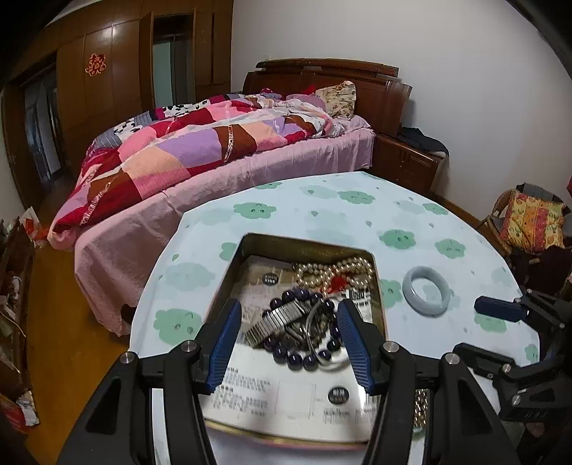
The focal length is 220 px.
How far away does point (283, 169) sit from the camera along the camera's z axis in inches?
38.30

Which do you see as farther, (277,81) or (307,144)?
(277,81)

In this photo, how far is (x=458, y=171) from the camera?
1332 mm

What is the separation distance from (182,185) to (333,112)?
1288 mm

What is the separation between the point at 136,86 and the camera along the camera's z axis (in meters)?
1.730

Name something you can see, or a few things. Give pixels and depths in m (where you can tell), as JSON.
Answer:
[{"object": "pale jade bangle", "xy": [425, 290]}, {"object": "wooden nightstand", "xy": [408, 161], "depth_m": 1.315}, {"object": "patchwork quilt", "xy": [200, 150], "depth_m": 0.749}, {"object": "open tin box", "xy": [250, 247], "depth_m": 0.256}, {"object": "pearl necklace", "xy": [336, 272]}, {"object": "metal watch band", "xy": [275, 318]}]

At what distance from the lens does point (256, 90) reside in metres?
2.114

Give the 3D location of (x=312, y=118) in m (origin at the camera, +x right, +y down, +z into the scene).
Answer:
(0.149, -0.788, 1.187)

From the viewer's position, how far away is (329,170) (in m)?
1.214

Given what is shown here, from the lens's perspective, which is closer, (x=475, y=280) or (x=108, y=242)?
(x=475, y=280)

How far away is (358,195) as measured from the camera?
1.292ft

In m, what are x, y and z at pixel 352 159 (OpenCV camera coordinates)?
(0.426, -0.580, 1.342)

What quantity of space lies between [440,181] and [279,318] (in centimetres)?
195.7

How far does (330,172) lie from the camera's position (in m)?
1.229

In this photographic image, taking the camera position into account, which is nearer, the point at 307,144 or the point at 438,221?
the point at 438,221

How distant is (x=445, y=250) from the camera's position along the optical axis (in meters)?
0.298

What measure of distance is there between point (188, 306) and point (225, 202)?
0.199 metres

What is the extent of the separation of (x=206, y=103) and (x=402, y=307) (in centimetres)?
217.6
